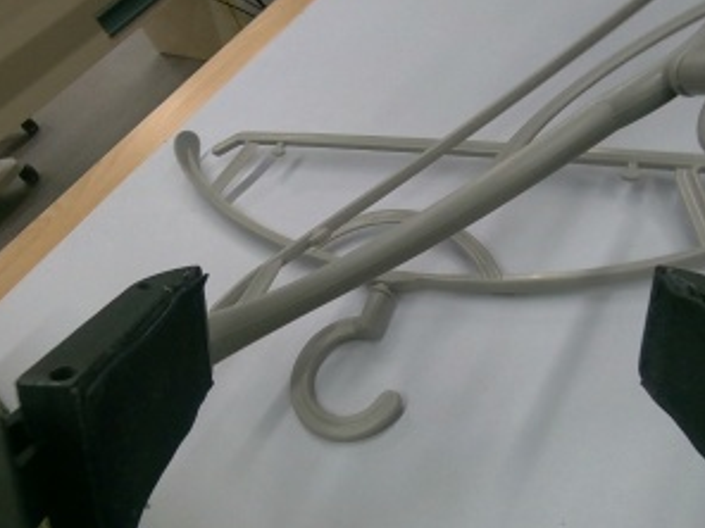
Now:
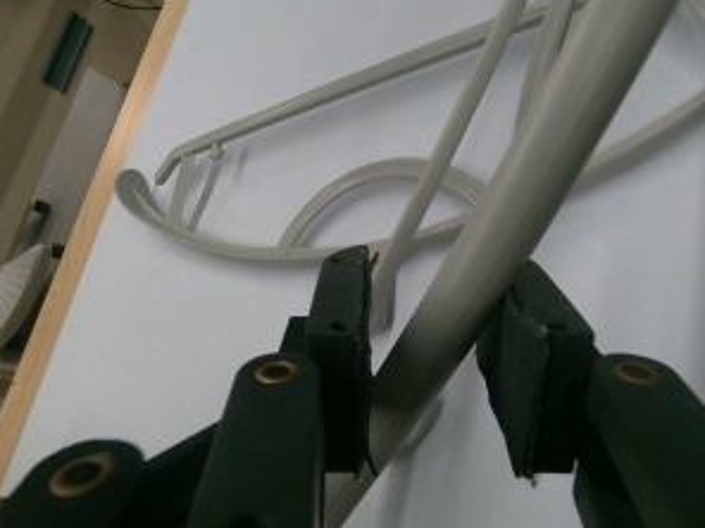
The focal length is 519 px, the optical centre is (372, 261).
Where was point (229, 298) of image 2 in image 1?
[243, 269]
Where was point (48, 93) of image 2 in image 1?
[97, 32]
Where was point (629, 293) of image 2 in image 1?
[575, 375]
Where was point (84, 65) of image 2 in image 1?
[139, 23]
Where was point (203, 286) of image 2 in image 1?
[222, 251]
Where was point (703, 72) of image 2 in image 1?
[675, 243]
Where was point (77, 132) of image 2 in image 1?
[98, 75]
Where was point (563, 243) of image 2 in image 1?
[538, 323]
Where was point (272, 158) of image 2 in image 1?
[323, 173]
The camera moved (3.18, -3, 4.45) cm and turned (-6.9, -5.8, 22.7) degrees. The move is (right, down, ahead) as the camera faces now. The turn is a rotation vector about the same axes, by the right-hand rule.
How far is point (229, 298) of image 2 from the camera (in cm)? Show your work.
Same point in image 1: (243, 269)
Lens distortion: small
Corrected for the turn = (243, 269) rotated by (6.9, 5.8, -22.7) degrees = (297, 247)
Parallax in x = 297 − 229 = 68 px
Pixels from centre = 297 − 372 = -75 px
Depth = (focal length × move right − pixels from centre × move ahead) / parallax = (519 × 3.18 − (-75) × 4.45) / 68 = (1650.42 − (-333.75)) / 68 = 1984.17 / 68 = 29.2 cm
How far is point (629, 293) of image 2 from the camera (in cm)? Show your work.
Same point in image 1: (575, 375)
Lens distortion: small
Corrected for the turn = (575, 375) rotated by (6.9, 5.8, -22.7) degrees = (652, 216)
Parallax in y = 216 − 293 = -77 px
Pixels from centre = 216 − 261 = -45 px
Depth = (focal length × move down − pixels from centre × move ahead) / parallax = (519 × (-3) − (-45) × 4.45) / (-77) = (-1557 − (-200.25)) / (-77) = -1356.75 / (-77) = 17.6 cm
